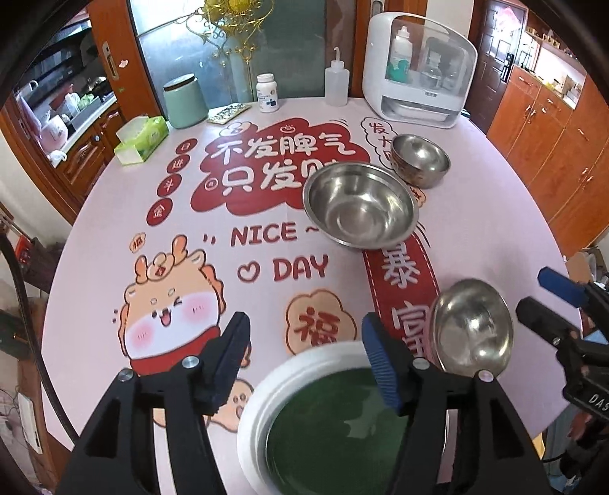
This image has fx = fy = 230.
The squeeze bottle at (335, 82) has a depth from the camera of 45.9 cm.
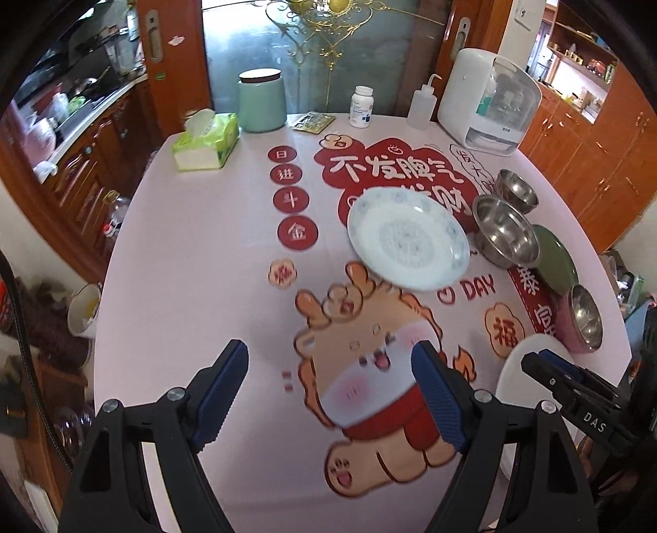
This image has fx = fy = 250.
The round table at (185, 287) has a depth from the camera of 28.7 cm.
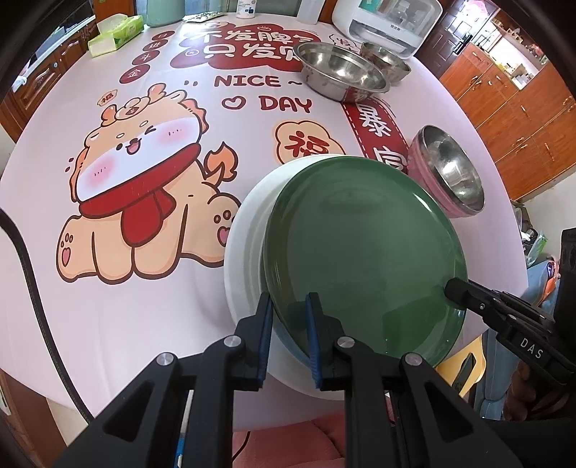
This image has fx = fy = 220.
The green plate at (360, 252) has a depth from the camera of 15.2 cm.
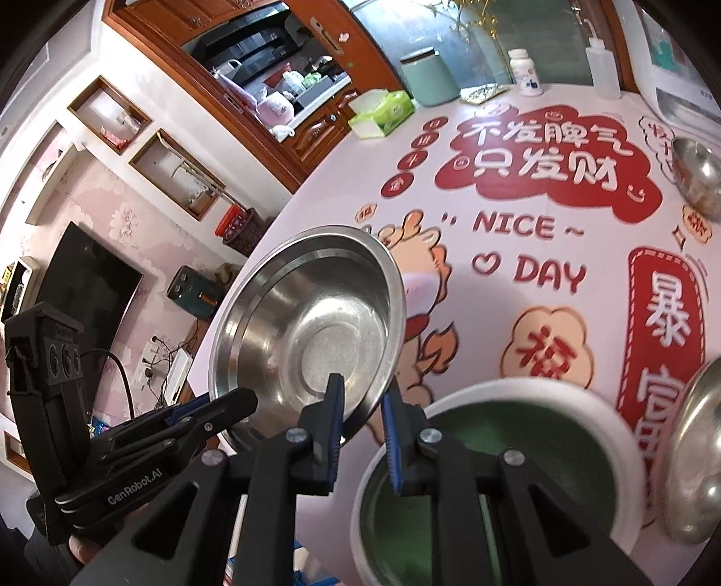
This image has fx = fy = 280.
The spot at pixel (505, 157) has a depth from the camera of 30.4 cm.
